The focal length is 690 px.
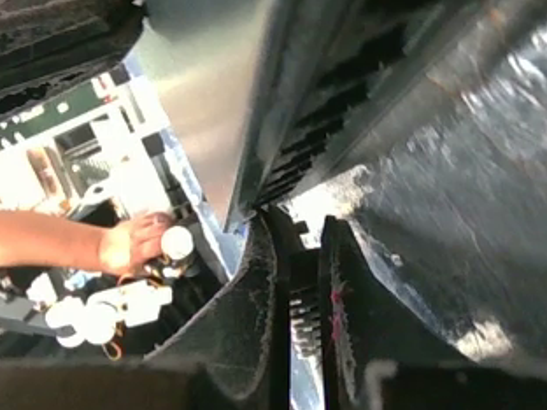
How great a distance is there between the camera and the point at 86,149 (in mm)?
3723

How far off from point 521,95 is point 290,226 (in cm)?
7.9

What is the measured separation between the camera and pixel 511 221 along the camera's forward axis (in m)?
0.08

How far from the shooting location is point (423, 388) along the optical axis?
0.112 feet

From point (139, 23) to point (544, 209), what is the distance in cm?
6.6

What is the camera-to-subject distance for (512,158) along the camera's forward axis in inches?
2.77

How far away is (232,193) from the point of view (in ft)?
0.39

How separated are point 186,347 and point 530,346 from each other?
4.5 centimetres

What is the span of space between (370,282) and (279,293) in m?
0.01

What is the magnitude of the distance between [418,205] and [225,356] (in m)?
0.04

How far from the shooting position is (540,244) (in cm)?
7.4

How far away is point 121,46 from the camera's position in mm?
101

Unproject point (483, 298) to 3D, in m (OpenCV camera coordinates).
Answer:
(0.030, 0.014, 0.099)

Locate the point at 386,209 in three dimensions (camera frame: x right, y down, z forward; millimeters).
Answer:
(20, 1, 123)

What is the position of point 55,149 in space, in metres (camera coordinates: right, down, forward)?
(-1.161, -0.301, 3.736)

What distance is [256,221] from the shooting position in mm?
142

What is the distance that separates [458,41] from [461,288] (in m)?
0.05

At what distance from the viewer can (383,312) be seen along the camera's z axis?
94mm
